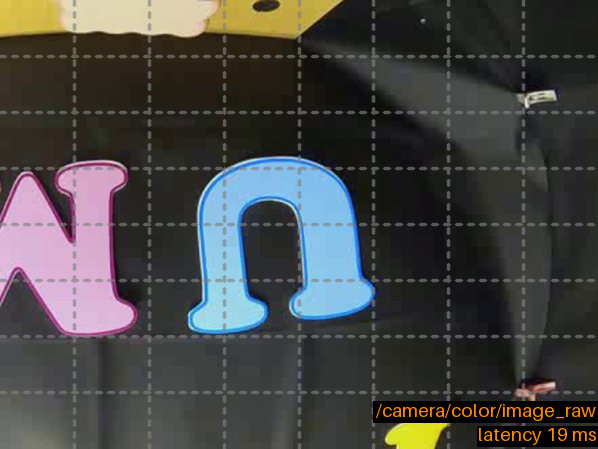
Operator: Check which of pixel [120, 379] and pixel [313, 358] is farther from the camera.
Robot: pixel [313, 358]
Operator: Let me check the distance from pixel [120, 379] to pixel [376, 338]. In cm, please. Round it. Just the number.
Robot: 49
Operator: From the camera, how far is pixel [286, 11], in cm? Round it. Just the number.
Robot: 77
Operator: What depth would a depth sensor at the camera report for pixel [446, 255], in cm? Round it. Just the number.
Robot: 91
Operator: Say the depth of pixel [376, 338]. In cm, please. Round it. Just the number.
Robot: 84
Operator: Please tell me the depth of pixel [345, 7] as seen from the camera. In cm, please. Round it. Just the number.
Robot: 89
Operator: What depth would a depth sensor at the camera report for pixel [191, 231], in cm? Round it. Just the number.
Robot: 69
